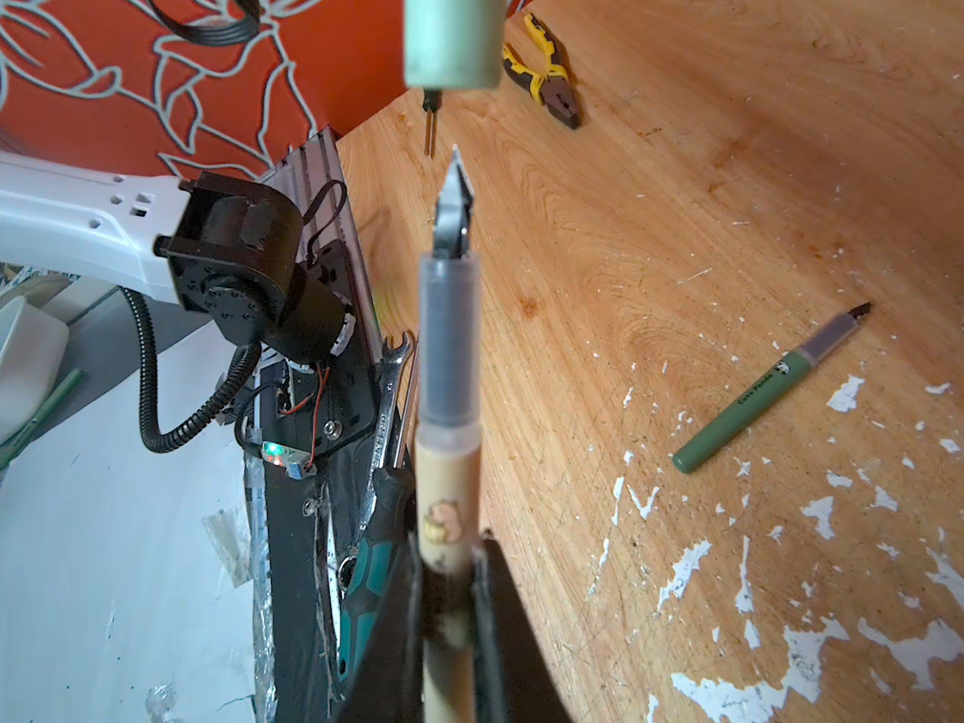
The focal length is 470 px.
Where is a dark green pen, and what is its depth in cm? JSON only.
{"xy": [804, 357], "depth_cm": 23.3}
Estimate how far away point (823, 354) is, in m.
0.233
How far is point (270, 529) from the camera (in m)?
0.335
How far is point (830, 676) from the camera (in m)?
0.184
